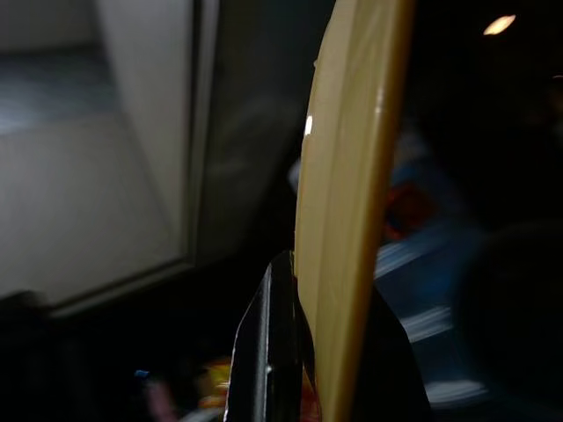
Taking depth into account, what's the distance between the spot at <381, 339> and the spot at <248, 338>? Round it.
about 1 inch

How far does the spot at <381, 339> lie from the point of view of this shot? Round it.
about 3 inches

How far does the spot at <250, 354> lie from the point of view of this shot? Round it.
about 3 inches

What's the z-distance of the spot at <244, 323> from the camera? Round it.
about 3 inches

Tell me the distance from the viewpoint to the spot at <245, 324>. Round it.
about 3 inches

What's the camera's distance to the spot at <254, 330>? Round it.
about 3 inches

